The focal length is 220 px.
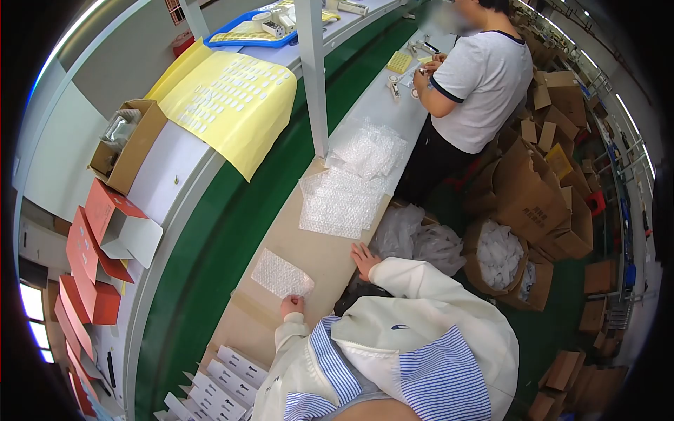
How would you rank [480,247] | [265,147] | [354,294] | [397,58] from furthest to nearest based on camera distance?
[480,247] → [397,58] → [354,294] → [265,147]

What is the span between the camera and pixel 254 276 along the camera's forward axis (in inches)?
27.15

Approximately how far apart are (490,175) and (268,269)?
1.526 m

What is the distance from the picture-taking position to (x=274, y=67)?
37.9 centimetres

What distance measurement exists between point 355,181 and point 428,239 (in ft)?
2.092

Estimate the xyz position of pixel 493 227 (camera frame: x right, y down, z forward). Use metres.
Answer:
(1.093, 0.104, 1.281)

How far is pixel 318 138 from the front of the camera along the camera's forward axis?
715mm

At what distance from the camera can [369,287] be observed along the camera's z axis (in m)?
0.500

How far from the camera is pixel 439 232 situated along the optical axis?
113.9 cm

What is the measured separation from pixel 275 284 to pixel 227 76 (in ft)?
2.107

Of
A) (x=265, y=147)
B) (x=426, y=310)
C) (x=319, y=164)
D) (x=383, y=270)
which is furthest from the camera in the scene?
(x=319, y=164)

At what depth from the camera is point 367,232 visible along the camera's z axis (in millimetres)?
743

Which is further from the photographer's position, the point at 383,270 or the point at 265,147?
the point at 383,270

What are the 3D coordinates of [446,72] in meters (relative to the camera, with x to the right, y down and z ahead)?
(0.291, -0.389, 0.452)

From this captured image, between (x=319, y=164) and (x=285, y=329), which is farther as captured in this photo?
(x=319, y=164)

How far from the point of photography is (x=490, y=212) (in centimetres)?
124.3

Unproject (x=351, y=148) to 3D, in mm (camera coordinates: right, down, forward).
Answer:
(34, -237, 775)

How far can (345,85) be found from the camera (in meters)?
1.055

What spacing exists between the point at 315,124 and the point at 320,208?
28.7cm

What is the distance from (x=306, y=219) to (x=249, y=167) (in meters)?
0.379

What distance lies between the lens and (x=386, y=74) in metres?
1.016

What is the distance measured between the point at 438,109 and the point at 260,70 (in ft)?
1.693

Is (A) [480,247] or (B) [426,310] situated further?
(A) [480,247]
